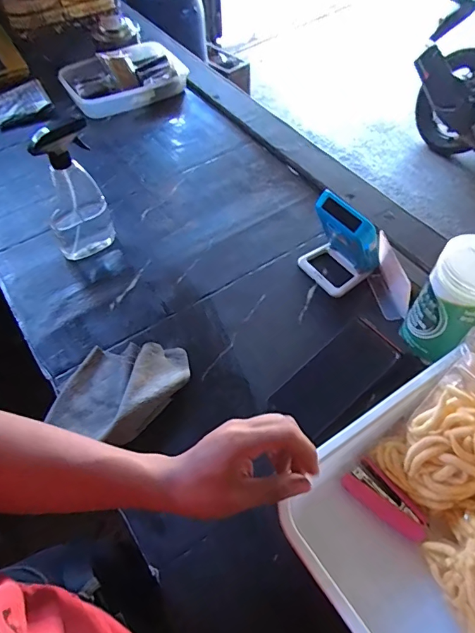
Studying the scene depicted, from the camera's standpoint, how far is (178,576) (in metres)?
0.474

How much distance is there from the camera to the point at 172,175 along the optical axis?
0.875 metres

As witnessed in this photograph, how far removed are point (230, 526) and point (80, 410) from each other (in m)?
0.247

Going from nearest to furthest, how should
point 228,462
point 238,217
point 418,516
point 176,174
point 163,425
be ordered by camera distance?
point 228,462 < point 418,516 < point 163,425 < point 238,217 < point 176,174

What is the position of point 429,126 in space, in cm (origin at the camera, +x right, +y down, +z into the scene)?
(97.8, -96.9, 229.0)

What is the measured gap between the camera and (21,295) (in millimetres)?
714

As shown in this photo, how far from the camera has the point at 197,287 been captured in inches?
27.81

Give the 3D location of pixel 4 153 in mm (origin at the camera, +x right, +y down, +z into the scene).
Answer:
(-493, -344, 915)

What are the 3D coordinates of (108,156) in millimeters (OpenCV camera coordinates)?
(-264, -326, 890)

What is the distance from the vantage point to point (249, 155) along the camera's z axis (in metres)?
0.904

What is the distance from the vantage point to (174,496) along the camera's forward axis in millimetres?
389

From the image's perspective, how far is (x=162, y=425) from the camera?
1.910 feet

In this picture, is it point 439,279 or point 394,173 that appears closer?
point 439,279

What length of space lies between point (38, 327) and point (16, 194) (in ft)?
1.062

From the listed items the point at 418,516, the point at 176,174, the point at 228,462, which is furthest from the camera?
the point at 176,174

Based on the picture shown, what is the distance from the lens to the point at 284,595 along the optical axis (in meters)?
0.468

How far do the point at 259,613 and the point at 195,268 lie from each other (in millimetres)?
488

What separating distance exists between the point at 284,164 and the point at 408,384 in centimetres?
53.7

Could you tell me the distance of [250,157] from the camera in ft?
2.958

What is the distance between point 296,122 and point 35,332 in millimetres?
2390

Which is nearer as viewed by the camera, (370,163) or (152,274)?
(152,274)

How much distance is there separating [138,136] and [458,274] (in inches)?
27.53

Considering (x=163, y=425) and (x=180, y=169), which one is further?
(x=180, y=169)
